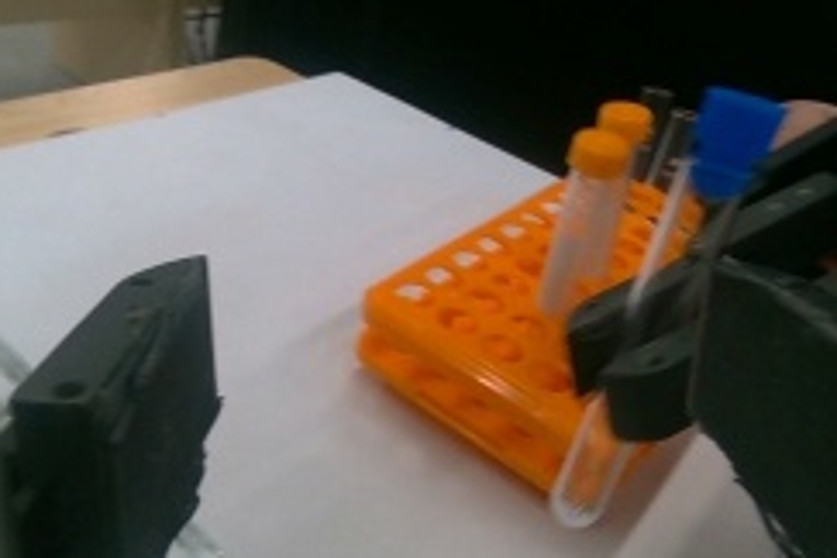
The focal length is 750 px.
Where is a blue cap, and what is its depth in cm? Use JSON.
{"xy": [742, 118], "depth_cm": 15.0}
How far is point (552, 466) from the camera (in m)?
0.29
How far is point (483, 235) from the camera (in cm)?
37.9
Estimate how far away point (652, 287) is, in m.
0.18
